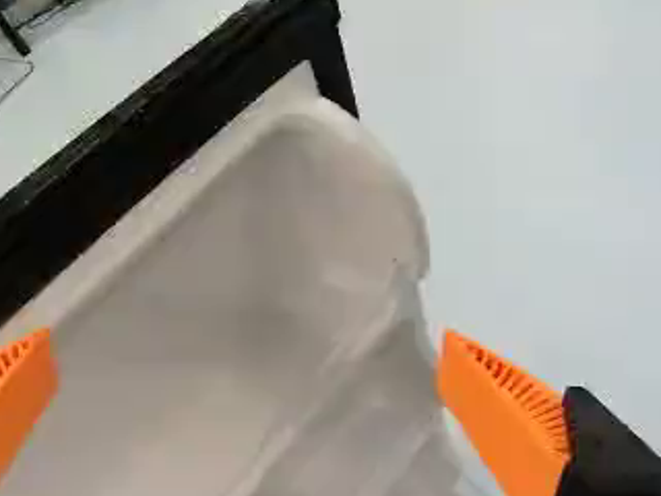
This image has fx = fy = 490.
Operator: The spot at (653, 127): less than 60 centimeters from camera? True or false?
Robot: False
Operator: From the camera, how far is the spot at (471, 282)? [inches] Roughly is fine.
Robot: 42 inches
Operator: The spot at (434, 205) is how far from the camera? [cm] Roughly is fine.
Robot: 121 centimeters
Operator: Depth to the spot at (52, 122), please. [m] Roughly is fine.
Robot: 2.00 meters
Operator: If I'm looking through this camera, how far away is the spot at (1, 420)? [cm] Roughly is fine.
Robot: 13 centimeters
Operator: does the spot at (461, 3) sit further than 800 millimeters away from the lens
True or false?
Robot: True
